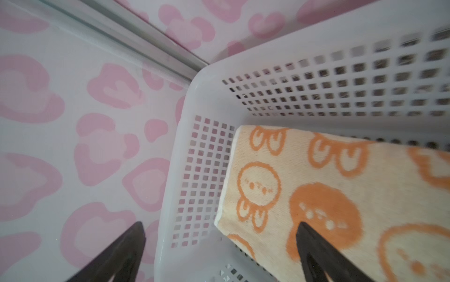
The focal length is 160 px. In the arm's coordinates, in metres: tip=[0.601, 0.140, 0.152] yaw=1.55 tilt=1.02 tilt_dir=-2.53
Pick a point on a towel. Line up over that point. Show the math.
Towel: pixel (341, 195)
Going straight down, the gripper lands at: (278, 216)
Gap right in the picture ≈ 0.053 m
Gap up in the picture ≈ 0.019 m
Picture right, in the arm's axes = (cos(yaw), sin(yaw)) = (cos(1.55), sin(1.55)) = (0.021, 1.000)
Picture up, in the arm's axes = (-sin(yaw), cos(yaw)) = (-1.000, 0.021)
Move = gap right × picture right + gap up × picture up = 0.053 × (0.021, 1.000) + 0.019 × (-1.000, 0.021) = (-0.018, 0.053) m
New position = tip + move = (0.601, 0.140) + (-0.018, 0.053) = (0.583, 0.193) m
Length of the move = √((-0.018)² + 0.053²) = 0.056 m
Already lined up (within 0.02 m)? 0.056 ≥ 0.02, so no
